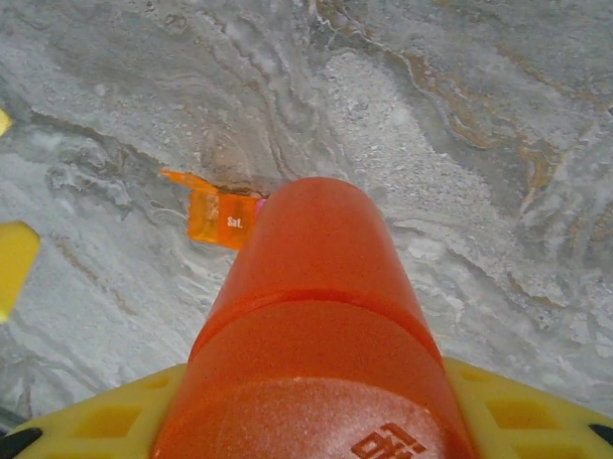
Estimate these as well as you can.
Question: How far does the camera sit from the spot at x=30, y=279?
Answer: Around 0.41 m

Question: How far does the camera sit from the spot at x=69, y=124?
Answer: Around 0.36 m

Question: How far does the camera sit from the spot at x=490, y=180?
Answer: Around 0.25 m

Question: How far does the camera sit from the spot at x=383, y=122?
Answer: Around 0.27 m

